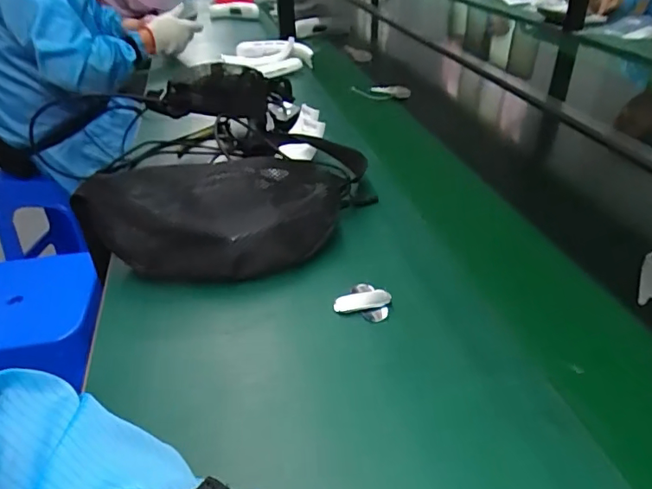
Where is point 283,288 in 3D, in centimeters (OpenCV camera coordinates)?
(-4.7, 4.9, 56.2)

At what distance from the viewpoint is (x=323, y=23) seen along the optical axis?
1.633 m

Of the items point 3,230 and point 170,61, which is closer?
point 170,61

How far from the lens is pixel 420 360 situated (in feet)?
1.552

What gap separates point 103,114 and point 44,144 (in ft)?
0.551

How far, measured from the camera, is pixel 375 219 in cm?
69.1

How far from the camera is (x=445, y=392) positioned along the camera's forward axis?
0.446 meters

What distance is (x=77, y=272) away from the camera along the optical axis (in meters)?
1.081

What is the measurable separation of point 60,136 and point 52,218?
44.6cm

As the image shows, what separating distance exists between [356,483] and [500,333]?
0.203 metres

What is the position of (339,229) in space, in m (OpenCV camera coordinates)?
(0.016, -0.019, 0.629)

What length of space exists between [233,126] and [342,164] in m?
0.312

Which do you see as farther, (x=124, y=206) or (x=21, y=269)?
(x=21, y=269)

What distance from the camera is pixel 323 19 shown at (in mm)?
1611

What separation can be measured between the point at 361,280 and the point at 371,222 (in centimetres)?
14.2

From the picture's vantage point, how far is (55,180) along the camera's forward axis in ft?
4.621

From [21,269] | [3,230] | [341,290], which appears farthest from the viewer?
[3,230]

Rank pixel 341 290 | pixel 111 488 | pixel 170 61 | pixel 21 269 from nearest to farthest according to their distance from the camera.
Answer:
pixel 111 488
pixel 341 290
pixel 21 269
pixel 170 61

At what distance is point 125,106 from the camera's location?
1383mm

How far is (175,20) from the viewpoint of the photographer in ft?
4.235

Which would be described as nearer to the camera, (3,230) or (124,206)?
(124,206)

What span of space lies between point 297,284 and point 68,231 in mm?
1443

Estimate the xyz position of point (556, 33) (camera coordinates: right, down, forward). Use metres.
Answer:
(0.819, -0.751, 1.826)
